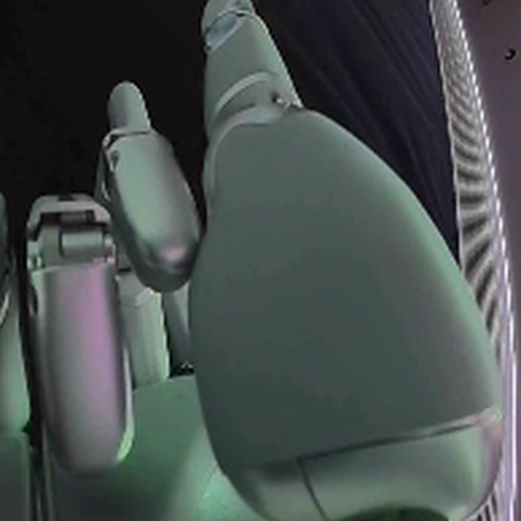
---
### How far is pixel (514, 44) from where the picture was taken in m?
Close to 1.70 m.

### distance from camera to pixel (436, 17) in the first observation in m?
Close to 2.36 m.

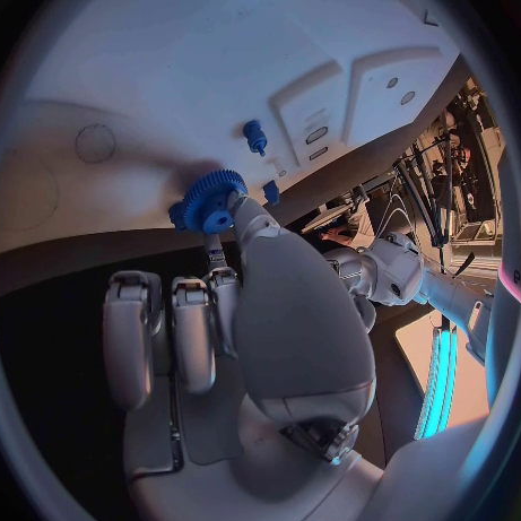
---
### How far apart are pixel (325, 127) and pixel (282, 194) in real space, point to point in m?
roughly 0.16 m

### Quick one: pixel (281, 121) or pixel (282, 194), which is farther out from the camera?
Probably pixel (282, 194).

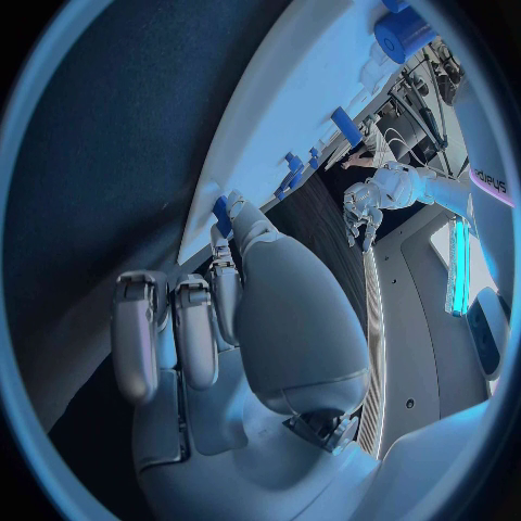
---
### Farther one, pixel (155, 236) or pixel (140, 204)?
I'd go with pixel (155, 236).

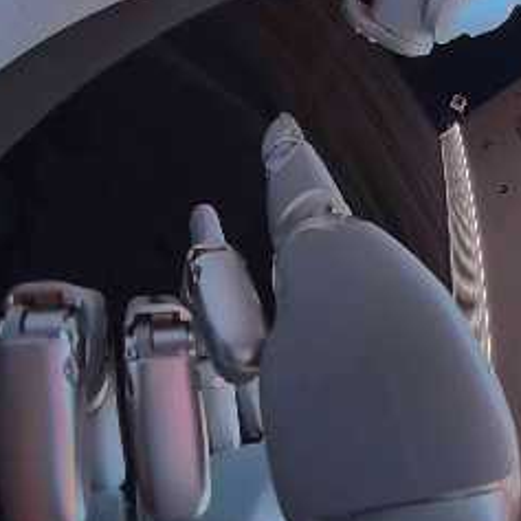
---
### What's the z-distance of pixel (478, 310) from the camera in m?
Roughly 1.44 m.

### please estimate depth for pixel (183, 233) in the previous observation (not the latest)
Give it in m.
Its depth is about 0.13 m.

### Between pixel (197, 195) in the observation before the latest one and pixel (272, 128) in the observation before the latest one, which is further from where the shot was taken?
The farther one is pixel (197, 195) in the observation before the latest one.

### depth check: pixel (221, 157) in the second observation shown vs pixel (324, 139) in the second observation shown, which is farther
Pixel (324, 139) in the second observation shown, by depth.

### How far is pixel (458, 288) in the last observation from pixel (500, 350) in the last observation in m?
Approximately 0.46 m.

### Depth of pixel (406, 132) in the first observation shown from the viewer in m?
Pixel (406, 132) in the first observation shown sits about 1.50 m away.

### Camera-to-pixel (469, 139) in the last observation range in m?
About 2.26 m.

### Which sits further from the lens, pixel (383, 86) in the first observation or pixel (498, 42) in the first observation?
My answer is pixel (498, 42) in the first observation.

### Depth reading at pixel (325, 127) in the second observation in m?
Around 0.12 m.

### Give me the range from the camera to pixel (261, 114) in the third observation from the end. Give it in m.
Somewhere near 0.09 m.

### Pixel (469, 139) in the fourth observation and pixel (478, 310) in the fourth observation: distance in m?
Estimated: 1.58 m.

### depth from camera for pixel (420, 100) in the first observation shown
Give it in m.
I'd say 1.70 m.

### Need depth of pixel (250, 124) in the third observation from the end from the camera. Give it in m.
Estimated at 0.09 m.

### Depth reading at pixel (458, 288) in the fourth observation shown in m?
1.62 m from the camera.

